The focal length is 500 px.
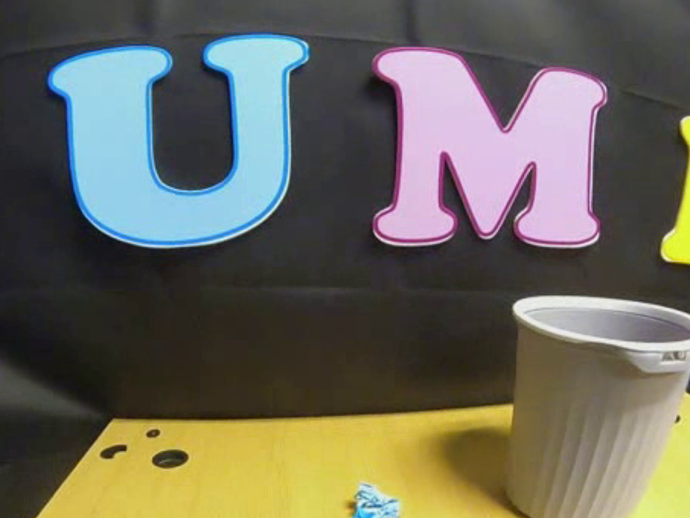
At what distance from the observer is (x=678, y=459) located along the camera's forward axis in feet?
1.766

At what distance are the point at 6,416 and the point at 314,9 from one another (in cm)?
78.5

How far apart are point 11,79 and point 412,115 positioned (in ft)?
1.675

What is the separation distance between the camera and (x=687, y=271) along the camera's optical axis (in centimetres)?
69.3

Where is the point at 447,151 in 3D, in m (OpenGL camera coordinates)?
(0.128, 0.154, -0.588)

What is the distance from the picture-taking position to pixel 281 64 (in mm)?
535

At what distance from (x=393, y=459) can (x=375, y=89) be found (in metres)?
0.556

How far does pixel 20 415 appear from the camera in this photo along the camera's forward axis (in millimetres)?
593

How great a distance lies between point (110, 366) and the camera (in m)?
0.623

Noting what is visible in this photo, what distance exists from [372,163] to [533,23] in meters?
0.335

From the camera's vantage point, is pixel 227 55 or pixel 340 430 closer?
pixel 227 55

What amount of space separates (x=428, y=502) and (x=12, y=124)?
0.754m

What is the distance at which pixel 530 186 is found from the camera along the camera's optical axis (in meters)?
0.617

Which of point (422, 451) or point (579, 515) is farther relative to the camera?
point (422, 451)

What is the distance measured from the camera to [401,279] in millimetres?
637

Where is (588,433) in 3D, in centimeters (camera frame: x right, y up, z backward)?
(24.1, -17.8, -40.0)

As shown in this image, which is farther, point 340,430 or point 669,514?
point 340,430

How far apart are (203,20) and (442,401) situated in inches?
27.95

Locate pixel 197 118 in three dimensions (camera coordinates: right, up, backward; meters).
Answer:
(-0.168, 0.195, -0.540)

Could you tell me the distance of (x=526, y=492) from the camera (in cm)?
46.1

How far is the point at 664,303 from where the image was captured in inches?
27.82
